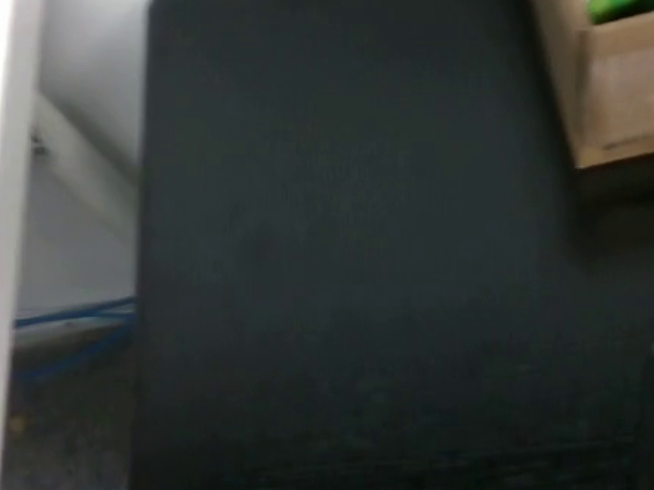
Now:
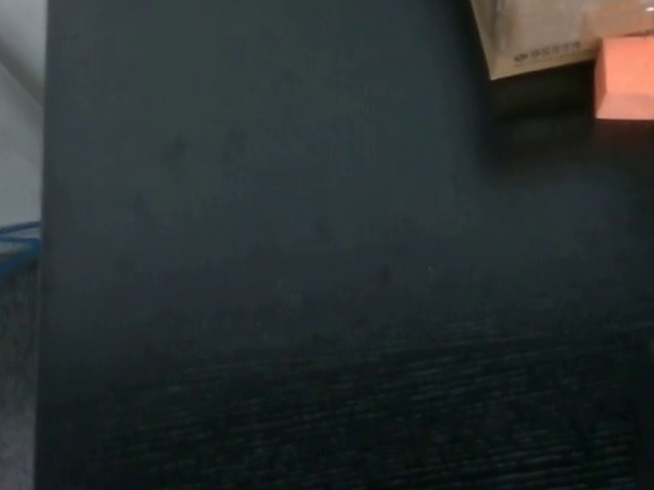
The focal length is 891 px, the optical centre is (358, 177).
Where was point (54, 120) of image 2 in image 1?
[147, 215]
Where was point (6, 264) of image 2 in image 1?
[105, 339]
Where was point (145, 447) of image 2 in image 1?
out of view
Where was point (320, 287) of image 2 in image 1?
[406, 385]
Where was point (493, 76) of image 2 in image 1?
[580, 164]
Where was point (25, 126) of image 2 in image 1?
[123, 213]
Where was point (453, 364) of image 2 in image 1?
[547, 470]
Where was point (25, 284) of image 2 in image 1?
[123, 360]
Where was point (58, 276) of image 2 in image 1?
[149, 370]
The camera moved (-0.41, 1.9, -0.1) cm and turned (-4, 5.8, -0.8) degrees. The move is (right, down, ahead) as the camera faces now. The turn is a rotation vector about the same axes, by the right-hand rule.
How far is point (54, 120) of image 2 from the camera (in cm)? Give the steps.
In image 1: (147, 215)
Lens distortion: small
With the camera's turn undone = (147, 215) rotated by (4, -5.8, 0.8) degrees = (49, 149)
Shift in y = 149 - 120 = 29 px
Pixels from centre = 149 - 177 = -28 px
Depth = (focal length × move down - pixels from centre × move ahead) / shift = (891 × 1.9 - (-28) × (-0.1)) / 29 = (1692.9 - 2.8) / 29 = 1690.1 / 29 = 58.3 cm
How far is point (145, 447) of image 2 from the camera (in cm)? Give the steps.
In image 1: out of view, so can't triangulate
Estimated depth ≈ 48.4 cm
